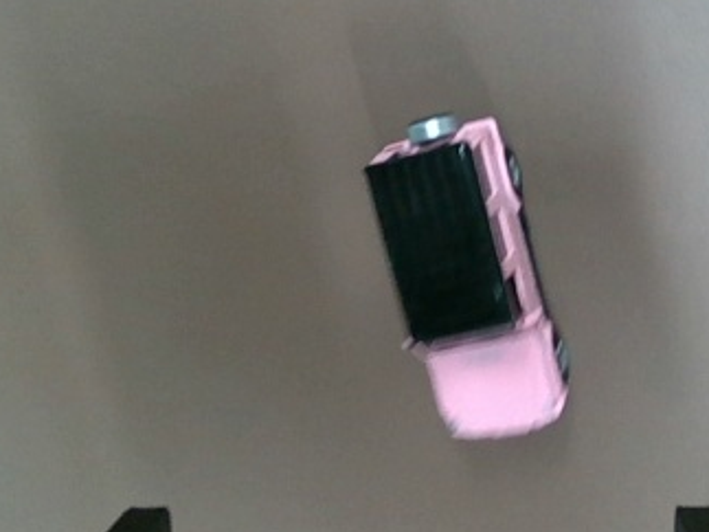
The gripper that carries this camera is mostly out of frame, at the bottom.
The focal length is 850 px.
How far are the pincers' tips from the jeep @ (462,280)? 0.122 metres
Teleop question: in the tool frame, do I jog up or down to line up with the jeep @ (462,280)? up
